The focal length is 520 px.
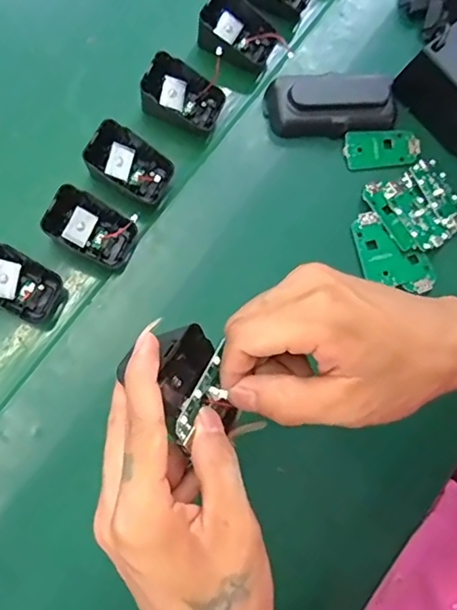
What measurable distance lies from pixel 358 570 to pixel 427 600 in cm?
8.4

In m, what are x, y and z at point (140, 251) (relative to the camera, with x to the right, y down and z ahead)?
(-0.073, -0.043, 0.415)

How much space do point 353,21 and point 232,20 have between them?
0.378ft

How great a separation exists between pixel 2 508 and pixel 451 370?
301mm

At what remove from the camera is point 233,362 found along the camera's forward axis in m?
0.26

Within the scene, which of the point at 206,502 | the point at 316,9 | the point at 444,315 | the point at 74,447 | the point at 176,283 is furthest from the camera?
the point at 316,9

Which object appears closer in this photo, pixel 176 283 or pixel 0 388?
pixel 0 388

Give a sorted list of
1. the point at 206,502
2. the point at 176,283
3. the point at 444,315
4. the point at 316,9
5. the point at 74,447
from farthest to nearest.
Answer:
the point at 316,9 > the point at 176,283 > the point at 74,447 > the point at 444,315 > the point at 206,502

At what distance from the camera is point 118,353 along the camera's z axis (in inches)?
15.63

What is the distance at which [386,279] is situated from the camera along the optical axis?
441 millimetres

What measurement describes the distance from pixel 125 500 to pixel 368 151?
0.36 meters

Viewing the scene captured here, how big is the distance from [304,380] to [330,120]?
0.27m

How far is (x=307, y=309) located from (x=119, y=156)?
0.809 feet

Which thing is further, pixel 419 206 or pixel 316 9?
pixel 316 9

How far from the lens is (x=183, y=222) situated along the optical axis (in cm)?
44.0

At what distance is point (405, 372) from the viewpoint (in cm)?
25.2

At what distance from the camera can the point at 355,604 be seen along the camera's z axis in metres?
0.40

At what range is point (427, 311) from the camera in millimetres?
272

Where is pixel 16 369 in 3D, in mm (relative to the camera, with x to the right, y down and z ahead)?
(-165, 50, 386)

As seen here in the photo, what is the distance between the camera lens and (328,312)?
0.24m

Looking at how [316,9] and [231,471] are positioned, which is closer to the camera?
[231,471]

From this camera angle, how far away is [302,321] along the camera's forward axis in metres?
0.24

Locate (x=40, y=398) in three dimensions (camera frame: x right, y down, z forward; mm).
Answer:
(-142, 69, 376)
